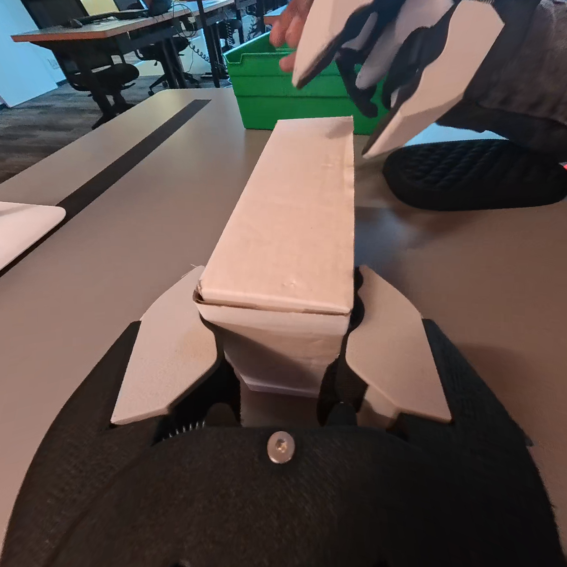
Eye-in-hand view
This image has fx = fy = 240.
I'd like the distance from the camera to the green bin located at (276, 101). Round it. about 38 cm
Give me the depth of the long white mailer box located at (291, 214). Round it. about 10 cm
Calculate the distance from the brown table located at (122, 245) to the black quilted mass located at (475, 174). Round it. about 39 cm
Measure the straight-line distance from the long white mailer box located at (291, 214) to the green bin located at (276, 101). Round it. about 39 cm
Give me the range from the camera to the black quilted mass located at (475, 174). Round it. about 26 cm
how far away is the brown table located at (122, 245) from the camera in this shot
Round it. about 26 cm
